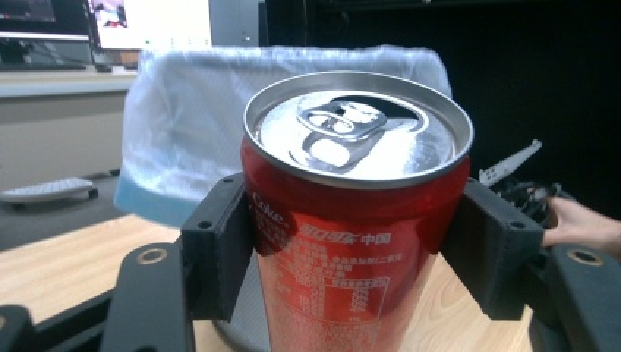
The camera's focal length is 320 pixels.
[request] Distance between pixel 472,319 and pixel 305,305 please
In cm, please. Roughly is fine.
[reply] It's about 36 cm.
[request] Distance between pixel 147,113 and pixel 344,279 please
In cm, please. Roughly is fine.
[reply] It's about 19 cm.
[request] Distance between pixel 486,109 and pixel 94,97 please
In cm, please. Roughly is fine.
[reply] It's about 161 cm.
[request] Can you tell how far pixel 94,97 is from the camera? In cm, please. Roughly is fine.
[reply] About 140 cm.
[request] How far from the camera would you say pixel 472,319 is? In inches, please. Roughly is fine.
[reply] That's 14 in.
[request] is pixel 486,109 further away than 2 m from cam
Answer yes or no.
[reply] no
